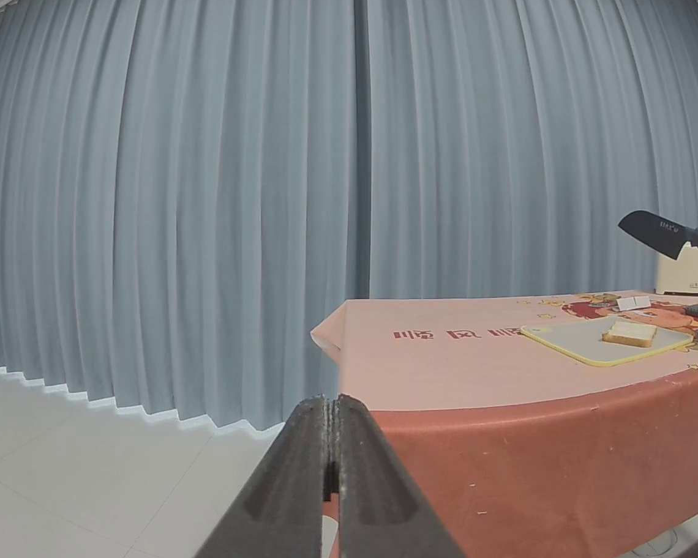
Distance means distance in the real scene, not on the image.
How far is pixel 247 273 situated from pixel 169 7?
1529 mm

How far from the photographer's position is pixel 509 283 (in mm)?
1352

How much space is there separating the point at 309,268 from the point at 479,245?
0.748m

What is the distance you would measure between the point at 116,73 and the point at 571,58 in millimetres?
2427

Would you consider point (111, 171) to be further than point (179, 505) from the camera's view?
Yes

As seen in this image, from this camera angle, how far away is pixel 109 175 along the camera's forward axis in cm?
127.3

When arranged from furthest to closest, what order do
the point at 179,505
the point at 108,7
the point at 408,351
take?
the point at 108,7, the point at 179,505, the point at 408,351

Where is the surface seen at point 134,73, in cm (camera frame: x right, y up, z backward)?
(-110.5, 104.6, -121.0)

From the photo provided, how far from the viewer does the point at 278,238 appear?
134.1 centimetres

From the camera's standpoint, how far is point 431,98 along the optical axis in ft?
4.136

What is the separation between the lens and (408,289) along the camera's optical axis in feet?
4.430

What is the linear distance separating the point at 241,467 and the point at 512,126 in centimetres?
190.4

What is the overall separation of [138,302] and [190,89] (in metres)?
1.068

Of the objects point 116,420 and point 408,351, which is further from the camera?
point 116,420

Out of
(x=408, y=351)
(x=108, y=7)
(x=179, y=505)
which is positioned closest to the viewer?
(x=408, y=351)

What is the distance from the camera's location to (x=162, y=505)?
898 millimetres

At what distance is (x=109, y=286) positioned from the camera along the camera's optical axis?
1341mm

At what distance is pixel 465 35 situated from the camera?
1.216 m

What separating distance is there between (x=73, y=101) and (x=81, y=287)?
1.061m

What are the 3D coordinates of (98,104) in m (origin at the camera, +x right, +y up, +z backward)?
(-1.329, 0.903, -1.219)

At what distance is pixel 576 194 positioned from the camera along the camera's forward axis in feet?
4.313

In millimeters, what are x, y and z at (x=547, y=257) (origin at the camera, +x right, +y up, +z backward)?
(909, 80, -1340)

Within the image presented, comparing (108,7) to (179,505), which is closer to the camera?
(179,505)
